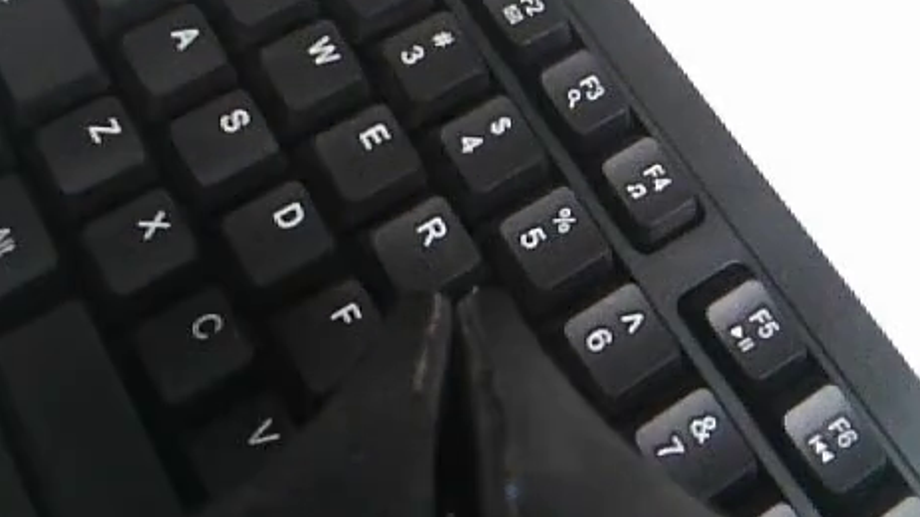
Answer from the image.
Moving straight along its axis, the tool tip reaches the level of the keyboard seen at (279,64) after 61 mm.
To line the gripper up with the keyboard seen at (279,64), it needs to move 28 mm left.
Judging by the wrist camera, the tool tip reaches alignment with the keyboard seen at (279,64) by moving up.
